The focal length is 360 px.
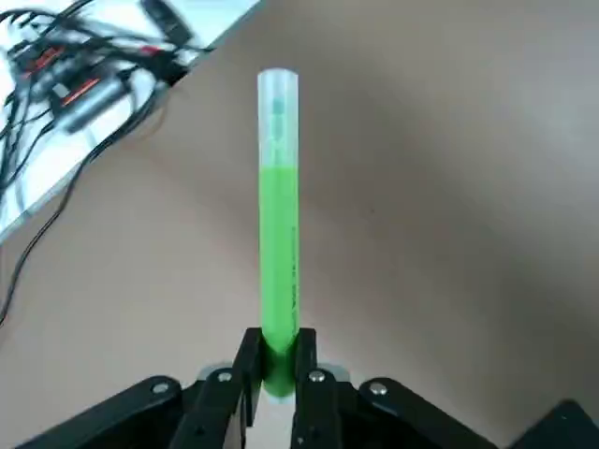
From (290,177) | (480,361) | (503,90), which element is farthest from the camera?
(503,90)

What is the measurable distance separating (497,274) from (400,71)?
0.916 ft

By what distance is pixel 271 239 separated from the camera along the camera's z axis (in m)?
0.146

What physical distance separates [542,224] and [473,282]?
0.111 meters

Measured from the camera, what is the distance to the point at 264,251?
5.86 inches

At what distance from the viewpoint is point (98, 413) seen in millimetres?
92

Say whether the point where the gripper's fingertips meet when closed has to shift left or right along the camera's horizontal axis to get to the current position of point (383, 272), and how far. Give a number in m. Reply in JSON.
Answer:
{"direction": "right", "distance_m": 0.107}

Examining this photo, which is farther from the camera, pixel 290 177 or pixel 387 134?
pixel 387 134

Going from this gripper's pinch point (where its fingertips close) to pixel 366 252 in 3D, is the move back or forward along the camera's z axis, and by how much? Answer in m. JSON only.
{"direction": "forward", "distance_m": 0.285}

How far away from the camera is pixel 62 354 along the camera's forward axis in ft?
1.456

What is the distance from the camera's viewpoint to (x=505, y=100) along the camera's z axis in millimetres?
451

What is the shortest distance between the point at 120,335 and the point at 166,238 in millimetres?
130

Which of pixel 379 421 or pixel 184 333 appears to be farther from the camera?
pixel 184 333

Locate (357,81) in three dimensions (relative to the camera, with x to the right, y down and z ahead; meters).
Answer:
(0.071, -0.189, 0.461)

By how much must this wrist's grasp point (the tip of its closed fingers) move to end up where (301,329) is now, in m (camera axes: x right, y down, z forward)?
(0.009, -0.010, -0.009)

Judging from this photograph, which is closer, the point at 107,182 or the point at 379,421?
the point at 379,421

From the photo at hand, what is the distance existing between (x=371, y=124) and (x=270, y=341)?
37.0 cm

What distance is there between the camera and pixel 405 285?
0.435 meters

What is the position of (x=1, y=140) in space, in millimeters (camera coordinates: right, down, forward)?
(-390, -116, 469)

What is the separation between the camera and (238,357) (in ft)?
0.410

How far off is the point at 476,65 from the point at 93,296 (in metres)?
0.563

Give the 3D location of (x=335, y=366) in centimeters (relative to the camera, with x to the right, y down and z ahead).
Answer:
(4.1, 16.2, 42.9)

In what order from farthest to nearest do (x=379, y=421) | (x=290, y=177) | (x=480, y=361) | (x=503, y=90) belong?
1. (x=503, y=90)
2. (x=480, y=361)
3. (x=290, y=177)
4. (x=379, y=421)

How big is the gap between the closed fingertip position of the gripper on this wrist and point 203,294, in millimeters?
310

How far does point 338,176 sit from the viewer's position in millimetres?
451

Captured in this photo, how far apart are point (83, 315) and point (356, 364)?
340 mm

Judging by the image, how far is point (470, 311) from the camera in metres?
0.429
